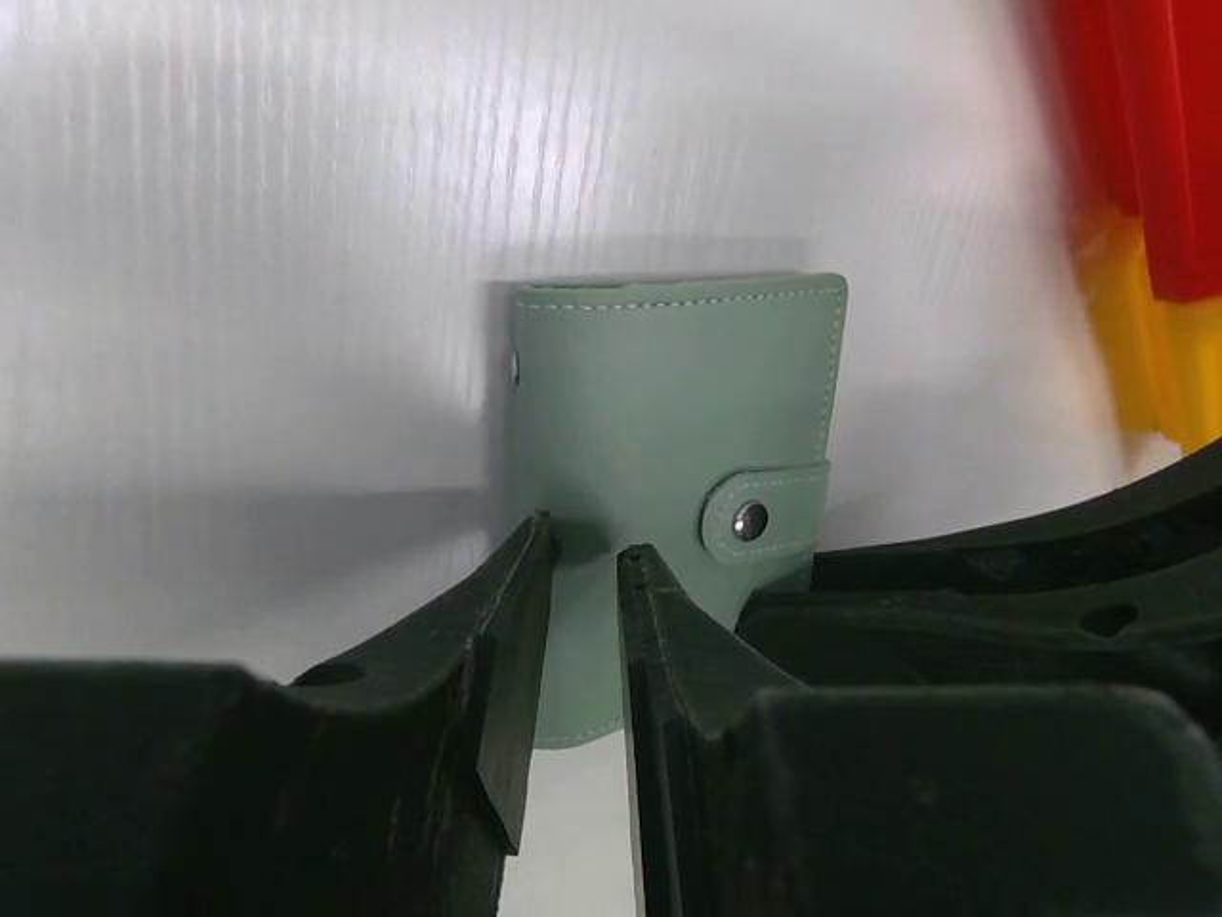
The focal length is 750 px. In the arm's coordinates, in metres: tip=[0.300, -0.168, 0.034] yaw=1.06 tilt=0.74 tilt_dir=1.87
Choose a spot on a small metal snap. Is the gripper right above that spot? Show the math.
Small metal snap: pixel (753, 514)
Spot straight below the gripper: (568, 549)
Offset right in the image ≈ 0.043 m
Offset up in the image ≈ 0.000 m
Image right, in the arm's axes = (cos(yaw), sin(yaw)) = (cos(1.06), sin(1.06)) = (0.489, 0.872)
Image up, in the arm's axes = (-sin(yaw), cos(yaw)) = (-0.872, 0.489)
Move = offset right × image right + offset up × image up = 0.043 × (0.489, 0.872) + 0.000 × (-0.872, 0.489) = (0.021, 0.037) m
Target = tip + move = (0.300, -0.168) + (0.021, 0.037) = (0.321, -0.131) m
Distance to move = √(0.021² + 0.037²) = 0.043 m
Lined up (within 0.02 m)? 0.043 ≥ 0.02, so no
